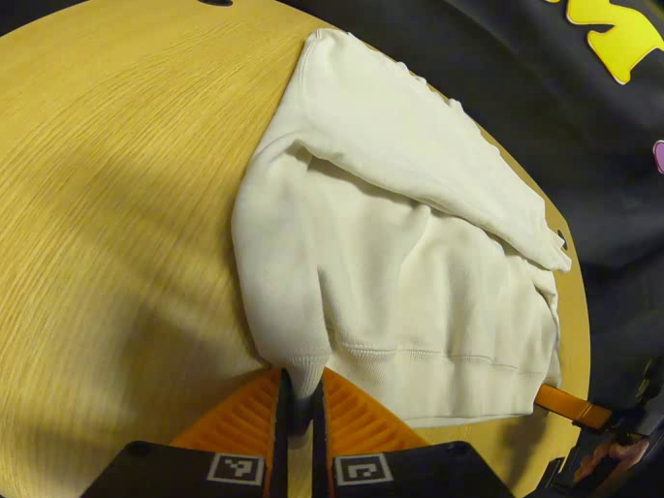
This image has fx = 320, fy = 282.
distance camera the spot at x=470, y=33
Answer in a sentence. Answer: The camera is separated from the spot at x=470, y=33 by 39.1 cm.
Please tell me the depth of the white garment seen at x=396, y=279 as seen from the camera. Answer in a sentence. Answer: The distance between the lens and the white garment seen at x=396, y=279 is 18.6 cm.
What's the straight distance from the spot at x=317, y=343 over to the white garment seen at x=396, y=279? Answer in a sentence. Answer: The Euclidean distance from the spot at x=317, y=343 to the white garment seen at x=396, y=279 measures 7.4 cm.
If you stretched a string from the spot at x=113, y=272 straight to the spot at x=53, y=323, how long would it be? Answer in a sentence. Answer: A straight line from the spot at x=113, y=272 to the spot at x=53, y=323 would be 4.1 cm long.
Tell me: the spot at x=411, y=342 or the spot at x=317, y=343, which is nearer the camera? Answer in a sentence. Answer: The nearer to the camera, of the spot at x=411, y=342 and the spot at x=317, y=343, is the spot at x=317, y=343.
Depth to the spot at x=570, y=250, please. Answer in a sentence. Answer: Seen from the camera, the spot at x=570, y=250 lies at a depth of 60.2 cm.
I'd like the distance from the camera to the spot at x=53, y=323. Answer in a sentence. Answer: The estimated depth of the spot at x=53, y=323 from the camera is 9.0 cm.
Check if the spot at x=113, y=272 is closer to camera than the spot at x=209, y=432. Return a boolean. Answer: False
